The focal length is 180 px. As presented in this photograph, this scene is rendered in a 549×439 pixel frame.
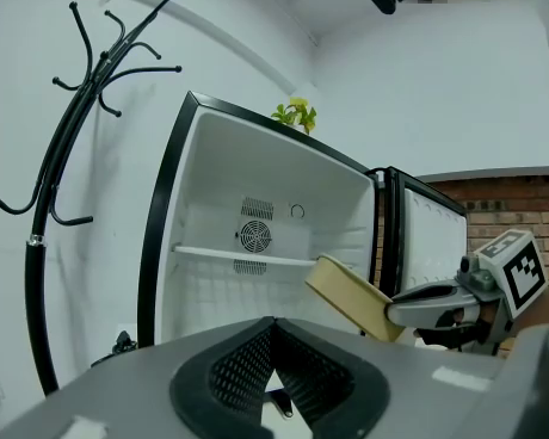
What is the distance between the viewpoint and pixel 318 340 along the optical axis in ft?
0.25

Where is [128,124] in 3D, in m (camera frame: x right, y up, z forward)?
(-0.522, 0.353, 0.508)

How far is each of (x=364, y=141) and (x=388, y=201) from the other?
2.377ft

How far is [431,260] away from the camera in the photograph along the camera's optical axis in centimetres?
35.8

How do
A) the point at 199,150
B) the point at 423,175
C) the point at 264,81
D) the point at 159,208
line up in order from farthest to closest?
the point at 264,81, the point at 423,175, the point at 199,150, the point at 159,208

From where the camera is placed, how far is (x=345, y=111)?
1019 millimetres

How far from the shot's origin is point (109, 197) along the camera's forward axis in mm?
467

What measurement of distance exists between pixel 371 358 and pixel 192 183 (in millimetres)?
434

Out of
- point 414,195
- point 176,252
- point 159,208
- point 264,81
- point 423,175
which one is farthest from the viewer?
point 264,81

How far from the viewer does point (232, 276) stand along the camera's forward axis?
1.387 ft

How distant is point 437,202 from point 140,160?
0.93 metres

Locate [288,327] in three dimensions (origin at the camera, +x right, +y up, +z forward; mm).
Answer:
(8, -61, 91)

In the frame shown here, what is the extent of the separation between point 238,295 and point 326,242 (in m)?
0.27

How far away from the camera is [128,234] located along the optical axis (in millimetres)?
498

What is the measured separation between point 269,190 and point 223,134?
23.2 centimetres

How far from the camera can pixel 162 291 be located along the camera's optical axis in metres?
0.18

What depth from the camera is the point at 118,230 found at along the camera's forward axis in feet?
1.57

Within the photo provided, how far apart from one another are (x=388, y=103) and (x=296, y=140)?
945mm

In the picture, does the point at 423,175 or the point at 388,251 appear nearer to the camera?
the point at 388,251

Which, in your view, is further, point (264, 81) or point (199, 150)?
point (264, 81)

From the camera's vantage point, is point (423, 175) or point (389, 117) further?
point (389, 117)

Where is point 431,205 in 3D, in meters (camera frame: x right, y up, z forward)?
(0.403, 0.042, 0.380)

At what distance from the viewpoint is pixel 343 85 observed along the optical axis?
1077 mm
